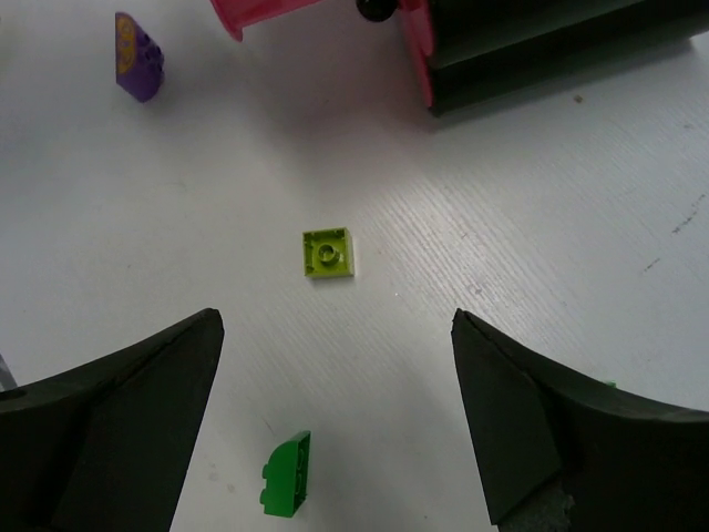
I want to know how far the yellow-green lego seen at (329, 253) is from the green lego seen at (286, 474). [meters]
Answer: 0.151 m
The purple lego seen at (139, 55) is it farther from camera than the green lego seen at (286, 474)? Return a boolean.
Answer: true
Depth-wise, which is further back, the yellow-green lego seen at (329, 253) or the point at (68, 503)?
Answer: the yellow-green lego seen at (329, 253)
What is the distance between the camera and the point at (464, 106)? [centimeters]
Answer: 30.6 cm
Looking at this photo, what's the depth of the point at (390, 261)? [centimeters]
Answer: 31.7 cm
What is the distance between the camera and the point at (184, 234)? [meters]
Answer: 0.347 m
